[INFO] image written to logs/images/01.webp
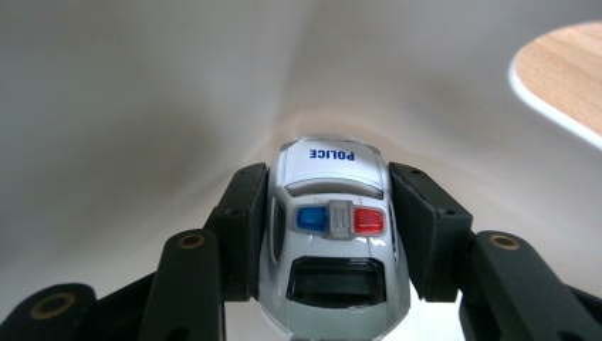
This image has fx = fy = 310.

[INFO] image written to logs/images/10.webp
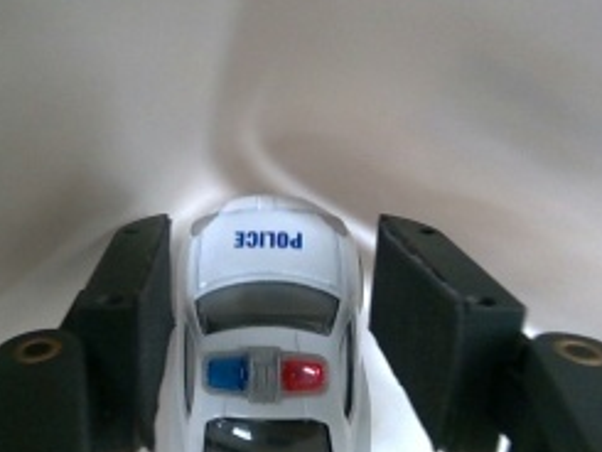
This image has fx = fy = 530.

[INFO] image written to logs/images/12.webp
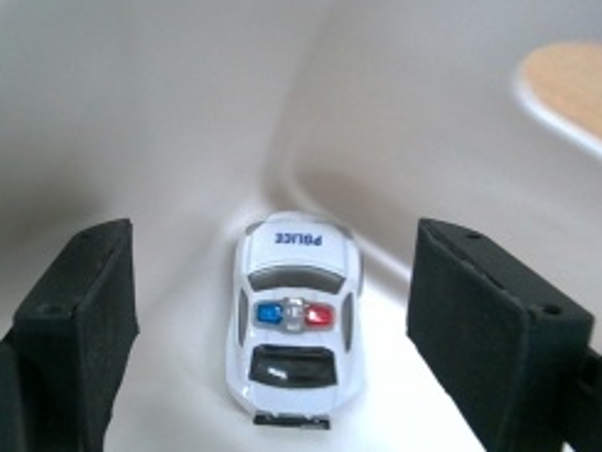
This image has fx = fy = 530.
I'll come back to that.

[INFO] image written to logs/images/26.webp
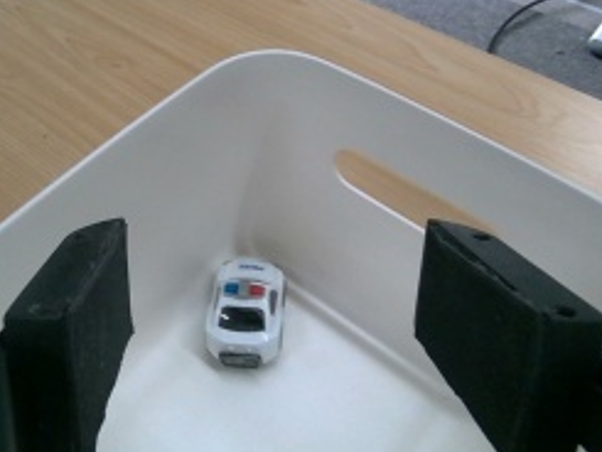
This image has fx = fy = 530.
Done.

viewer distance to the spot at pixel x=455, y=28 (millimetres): 1553
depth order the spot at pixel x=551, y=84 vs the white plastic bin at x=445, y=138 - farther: spot at pixel x=551, y=84
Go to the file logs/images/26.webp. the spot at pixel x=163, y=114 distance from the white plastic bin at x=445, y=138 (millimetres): 107
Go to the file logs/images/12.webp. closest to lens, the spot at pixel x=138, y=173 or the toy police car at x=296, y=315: spot at pixel x=138, y=173
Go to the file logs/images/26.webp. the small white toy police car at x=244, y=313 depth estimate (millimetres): 275
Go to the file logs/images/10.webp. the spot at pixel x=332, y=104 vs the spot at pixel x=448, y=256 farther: spot at pixel x=332, y=104
